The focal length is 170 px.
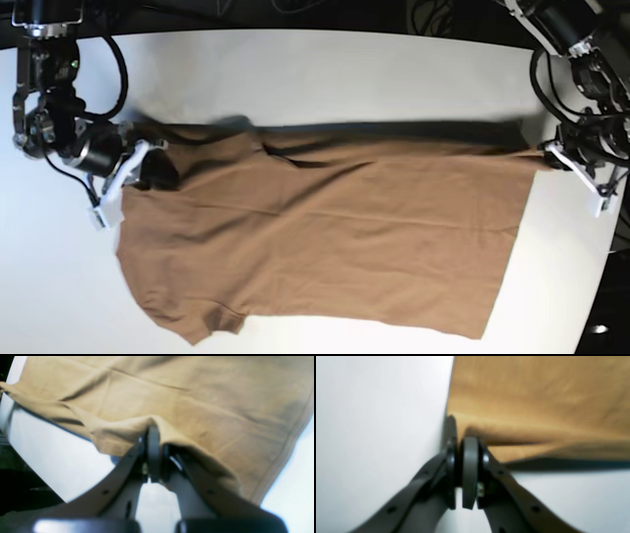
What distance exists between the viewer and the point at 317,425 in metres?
0.154

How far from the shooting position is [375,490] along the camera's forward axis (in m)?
0.172

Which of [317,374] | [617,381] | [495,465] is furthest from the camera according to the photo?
[617,381]

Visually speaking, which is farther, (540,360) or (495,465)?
(540,360)

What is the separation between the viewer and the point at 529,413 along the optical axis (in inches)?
7.73

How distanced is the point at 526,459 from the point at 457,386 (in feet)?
0.359

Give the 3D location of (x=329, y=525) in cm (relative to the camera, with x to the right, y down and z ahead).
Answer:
(-15.1, 8.5, 16.8)

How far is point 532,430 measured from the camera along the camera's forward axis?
0.192 meters

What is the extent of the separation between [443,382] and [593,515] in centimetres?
24.8

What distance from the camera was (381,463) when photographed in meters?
0.170

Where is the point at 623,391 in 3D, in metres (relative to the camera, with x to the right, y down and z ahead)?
(0.175, -0.061, 0.209)

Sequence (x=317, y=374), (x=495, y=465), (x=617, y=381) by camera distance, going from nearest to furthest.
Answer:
(x=495, y=465), (x=317, y=374), (x=617, y=381)

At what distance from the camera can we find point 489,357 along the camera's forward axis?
0.176m

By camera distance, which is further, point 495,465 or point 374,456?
point 374,456

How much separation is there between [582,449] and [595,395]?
0.063 m

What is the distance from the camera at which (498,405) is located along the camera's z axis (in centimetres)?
18.8

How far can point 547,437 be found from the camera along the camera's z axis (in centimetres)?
19.7

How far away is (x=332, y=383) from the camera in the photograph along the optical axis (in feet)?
0.502

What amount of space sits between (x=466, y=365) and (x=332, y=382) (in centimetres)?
12.4

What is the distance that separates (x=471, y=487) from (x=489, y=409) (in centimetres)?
10.7

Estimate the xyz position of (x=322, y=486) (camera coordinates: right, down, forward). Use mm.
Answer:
(-151, 42, 161)

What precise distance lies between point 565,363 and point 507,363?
0.211ft

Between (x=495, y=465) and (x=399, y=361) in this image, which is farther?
(x=399, y=361)
